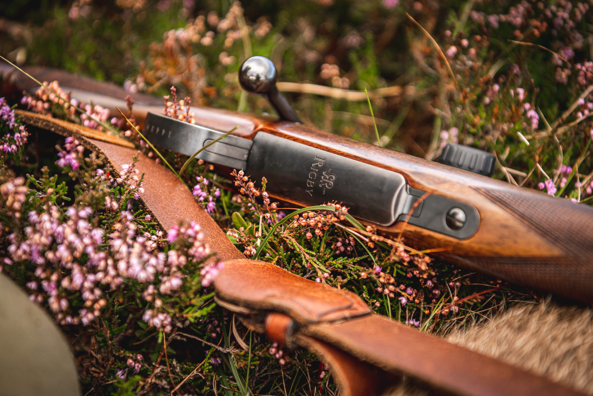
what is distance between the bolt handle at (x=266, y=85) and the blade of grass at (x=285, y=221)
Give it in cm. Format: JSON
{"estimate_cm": 6.8}
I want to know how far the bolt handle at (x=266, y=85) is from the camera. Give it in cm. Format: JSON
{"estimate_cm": 20.2}
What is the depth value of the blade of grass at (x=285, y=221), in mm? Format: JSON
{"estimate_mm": 187}
